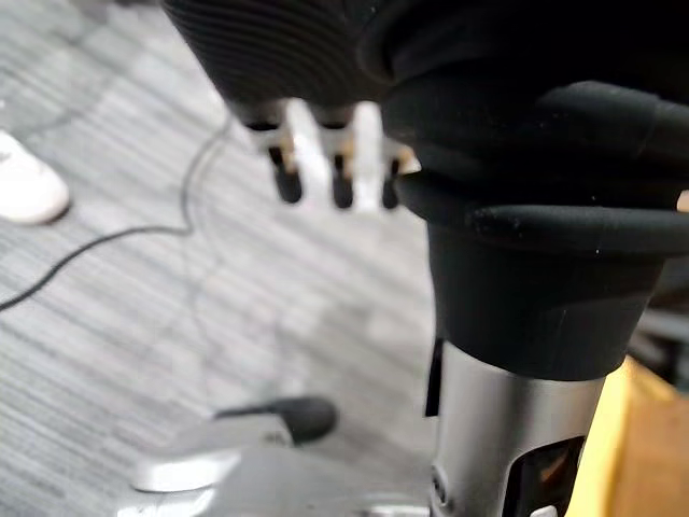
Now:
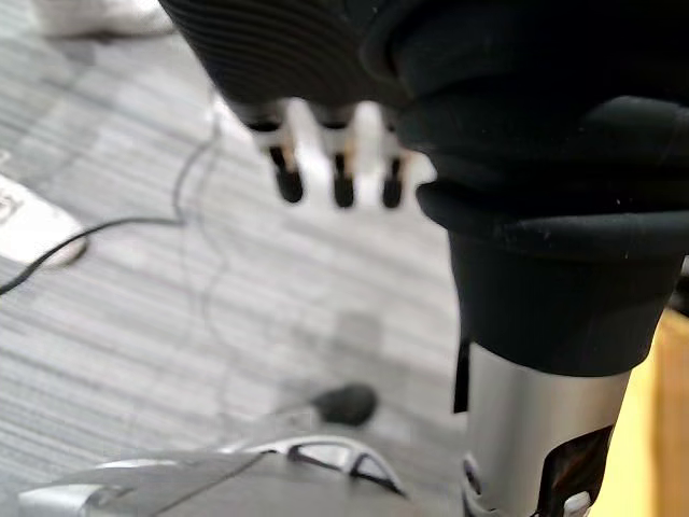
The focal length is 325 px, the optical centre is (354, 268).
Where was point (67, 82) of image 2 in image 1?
[76, 37]
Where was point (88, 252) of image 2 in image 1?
[72, 218]
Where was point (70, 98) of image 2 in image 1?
[77, 55]
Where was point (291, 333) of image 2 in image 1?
[273, 330]
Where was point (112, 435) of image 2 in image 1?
[70, 414]
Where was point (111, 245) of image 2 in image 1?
[97, 213]
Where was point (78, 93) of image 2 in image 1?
[85, 50]
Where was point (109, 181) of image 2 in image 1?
[105, 146]
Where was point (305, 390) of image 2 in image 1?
[280, 391]
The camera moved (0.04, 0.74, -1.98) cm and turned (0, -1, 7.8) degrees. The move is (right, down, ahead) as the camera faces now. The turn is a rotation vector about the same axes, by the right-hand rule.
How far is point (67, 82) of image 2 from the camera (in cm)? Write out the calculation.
Match in image 1: (76, 37)
Lens distortion: small
Corrected for the turn = (76, 37) rotated by (0, 1, -7.8) degrees = (58, 79)
Parallax in x = 58 - 67 = -9 px, too small to triangulate
Depth by eye ≈ 56.3 cm
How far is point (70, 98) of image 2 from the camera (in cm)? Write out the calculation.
Match in image 1: (77, 55)
Lens distortion: small
Corrected for the turn = (77, 55) rotated by (0, 1, -7.8) degrees = (61, 97)
Parallax in x = 61 - 70 = -9 px, too small to triangulate
Depth by eye ≈ 55.7 cm
